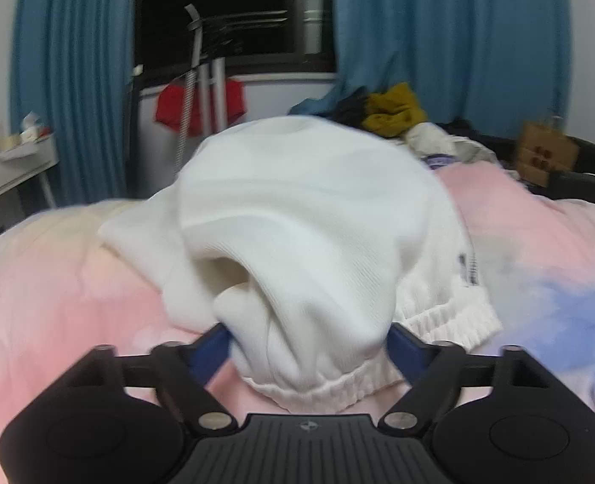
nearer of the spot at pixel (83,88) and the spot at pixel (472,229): the spot at pixel (472,229)
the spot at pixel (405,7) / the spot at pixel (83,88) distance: 162cm
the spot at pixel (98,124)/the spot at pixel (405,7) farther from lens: the spot at pixel (98,124)
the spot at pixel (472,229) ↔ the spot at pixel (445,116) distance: 119cm
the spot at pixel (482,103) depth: 124cm
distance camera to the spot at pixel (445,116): 129cm
